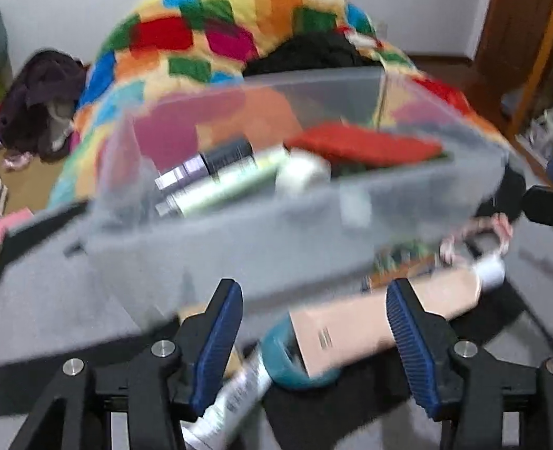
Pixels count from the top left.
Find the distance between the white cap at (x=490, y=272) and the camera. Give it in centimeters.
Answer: Around 17.0cm.
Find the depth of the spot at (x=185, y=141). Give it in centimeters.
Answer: About 27.0cm from the camera.
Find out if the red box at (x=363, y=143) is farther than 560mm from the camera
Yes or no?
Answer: no
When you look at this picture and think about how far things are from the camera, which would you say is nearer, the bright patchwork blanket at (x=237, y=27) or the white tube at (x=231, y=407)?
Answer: That would be the white tube.
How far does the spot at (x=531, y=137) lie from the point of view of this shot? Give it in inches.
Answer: That's 45.0in.
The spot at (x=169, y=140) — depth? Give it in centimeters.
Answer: I'd estimate 26.4cm.
